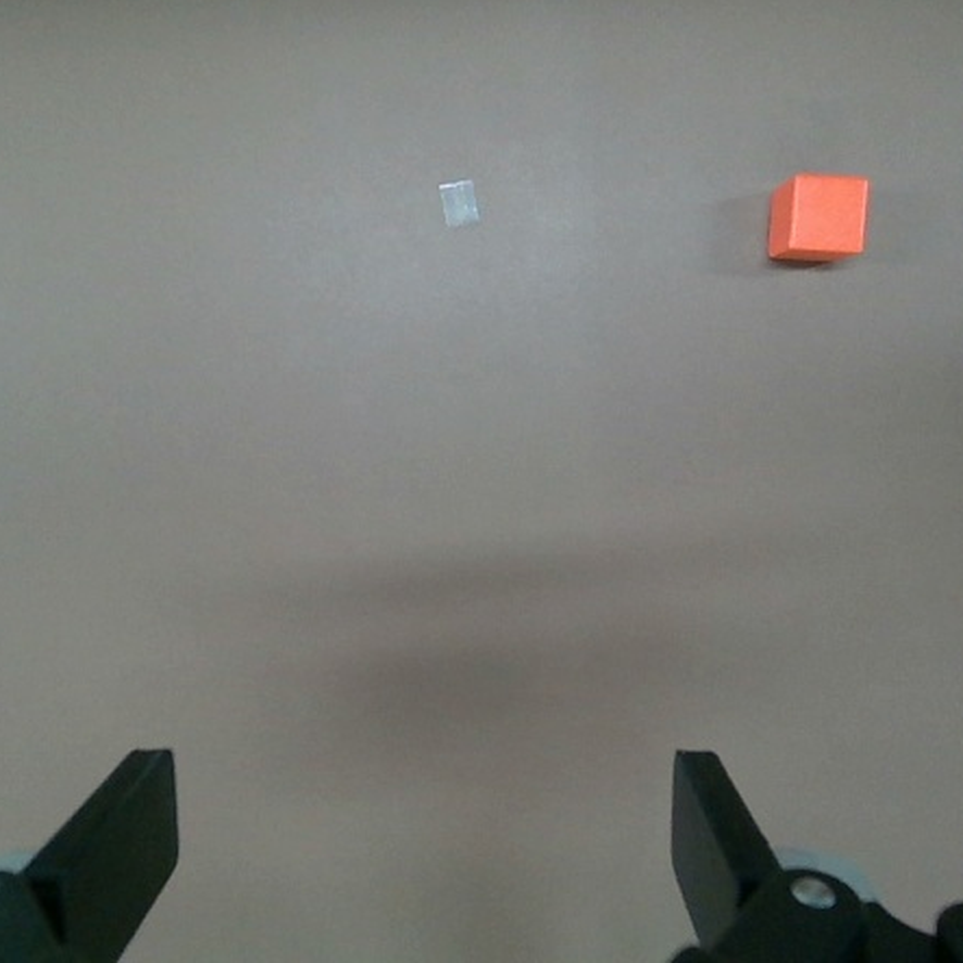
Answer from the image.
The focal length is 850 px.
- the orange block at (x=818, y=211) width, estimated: 2.3 inches
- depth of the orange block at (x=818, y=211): 21.5 inches
